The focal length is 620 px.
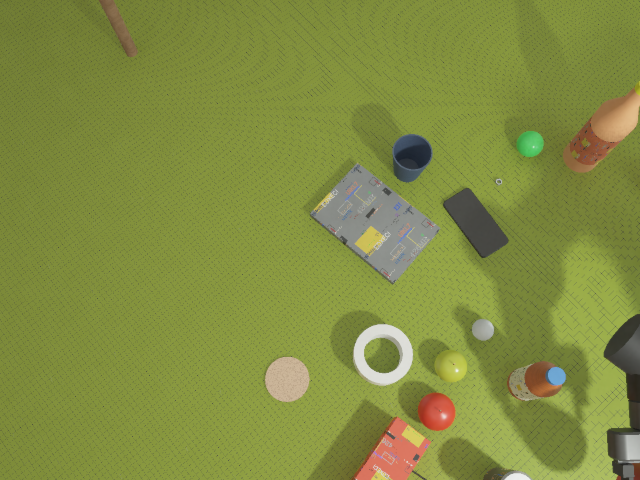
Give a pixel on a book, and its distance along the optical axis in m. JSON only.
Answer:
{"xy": [375, 223], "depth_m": 1.318}

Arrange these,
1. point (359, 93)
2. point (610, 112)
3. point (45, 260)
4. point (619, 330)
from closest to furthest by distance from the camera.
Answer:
point (619, 330) < point (610, 112) < point (45, 260) < point (359, 93)

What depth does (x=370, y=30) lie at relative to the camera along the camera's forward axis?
4.867 feet

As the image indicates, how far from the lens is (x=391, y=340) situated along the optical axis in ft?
4.119

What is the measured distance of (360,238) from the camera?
1.308m

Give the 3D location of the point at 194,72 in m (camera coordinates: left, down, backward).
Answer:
(0.293, -0.391, -1.450)

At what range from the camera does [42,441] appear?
1205 mm

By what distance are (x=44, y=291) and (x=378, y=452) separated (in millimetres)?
754

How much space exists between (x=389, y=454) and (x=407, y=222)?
1.545ft

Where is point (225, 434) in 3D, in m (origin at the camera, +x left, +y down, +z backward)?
(0.184, 0.379, -1.208)

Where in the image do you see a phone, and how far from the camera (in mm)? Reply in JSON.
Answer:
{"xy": [475, 222], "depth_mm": 1329}

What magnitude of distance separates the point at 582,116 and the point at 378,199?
517 mm

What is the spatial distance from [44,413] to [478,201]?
0.990 meters

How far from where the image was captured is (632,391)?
985mm

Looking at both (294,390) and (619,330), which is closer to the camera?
(619,330)

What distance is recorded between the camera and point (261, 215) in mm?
1343

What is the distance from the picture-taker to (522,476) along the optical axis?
107.0cm

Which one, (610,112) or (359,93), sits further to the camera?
(359,93)

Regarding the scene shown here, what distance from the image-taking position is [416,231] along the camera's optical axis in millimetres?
1312
